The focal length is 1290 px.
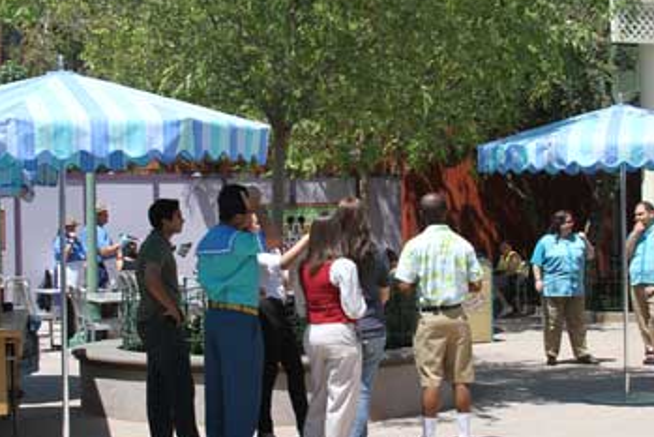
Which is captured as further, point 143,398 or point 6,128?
point 143,398

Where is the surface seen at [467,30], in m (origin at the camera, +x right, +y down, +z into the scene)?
(1.29, -1.72, 11.77)

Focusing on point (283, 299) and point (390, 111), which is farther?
point (390, 111)

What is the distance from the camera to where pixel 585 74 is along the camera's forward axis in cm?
2276

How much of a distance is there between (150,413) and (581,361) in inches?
275

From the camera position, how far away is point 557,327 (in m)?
14.7

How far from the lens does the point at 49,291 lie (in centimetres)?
1814

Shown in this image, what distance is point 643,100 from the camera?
2244 centimetres

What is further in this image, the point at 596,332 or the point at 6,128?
the point at 596,332

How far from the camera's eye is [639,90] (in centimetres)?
2236

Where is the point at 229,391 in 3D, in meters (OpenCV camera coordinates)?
(-0.63, 1.12, 8.38)

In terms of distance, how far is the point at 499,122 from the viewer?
20.7 m

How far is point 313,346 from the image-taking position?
831cm

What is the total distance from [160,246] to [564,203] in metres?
16.3

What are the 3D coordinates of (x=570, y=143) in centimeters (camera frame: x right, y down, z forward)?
(215, -66, 1136)

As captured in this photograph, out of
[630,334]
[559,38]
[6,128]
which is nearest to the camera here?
[6,128]

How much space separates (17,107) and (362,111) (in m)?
5.01

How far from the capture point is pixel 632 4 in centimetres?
1609

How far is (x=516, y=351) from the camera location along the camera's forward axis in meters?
16.5

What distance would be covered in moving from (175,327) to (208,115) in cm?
186

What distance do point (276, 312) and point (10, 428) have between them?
8.97 ft

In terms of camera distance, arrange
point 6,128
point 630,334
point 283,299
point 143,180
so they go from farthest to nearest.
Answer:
point 143,180 → point 630,334 → point 283,299 → point 6,128

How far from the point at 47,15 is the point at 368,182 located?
9.96 meters
